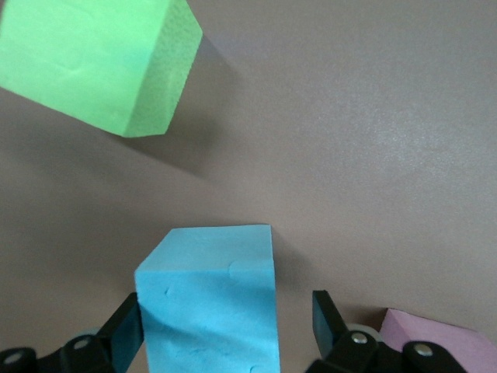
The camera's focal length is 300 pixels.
Q: If the light blue block at (206, 289) were packed so it is in the same image column as the pink block at (475, 353), would that mean pushing it left?
1. no 2. yes
A: 1.
Q: If a torch held at the camera lights two identical objects, which ends up lit more weakly, the green block at (107, 62) or the pink block at (475, 353)?
1. the pink block 2. the green block
A: 1.
Q: Which side of the green block at (107, 62) is the midpoint between the light blue block at (206, 289) and the green block at (107, 62), right or left?
1. left 2. right
A: 2.
Q: To focus on the green block at (107, 62) instead of the pink block at (475, 353), should a photographer set the lens nearer or farther?
1. nearer 2. farther
A: 1.
Q: Suppose the pink block at (475, 353) got nudged directly toward the green block at (107, 62). Would it move to the left or right in the image?
1. left 2. right
A: 1.
